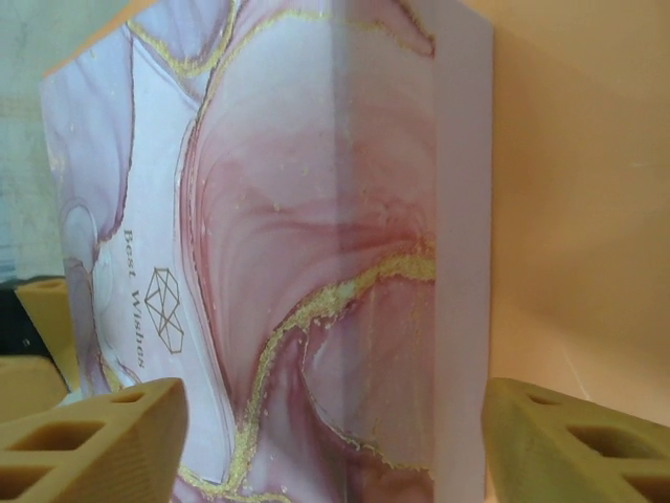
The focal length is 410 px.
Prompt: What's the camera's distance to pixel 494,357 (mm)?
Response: 123

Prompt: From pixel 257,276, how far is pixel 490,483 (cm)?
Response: 9.7

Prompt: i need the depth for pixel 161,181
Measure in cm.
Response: 10.0

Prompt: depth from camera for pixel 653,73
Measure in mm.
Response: 90

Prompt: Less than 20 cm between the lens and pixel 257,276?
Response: Yes.

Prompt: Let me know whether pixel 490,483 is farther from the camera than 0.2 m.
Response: No.

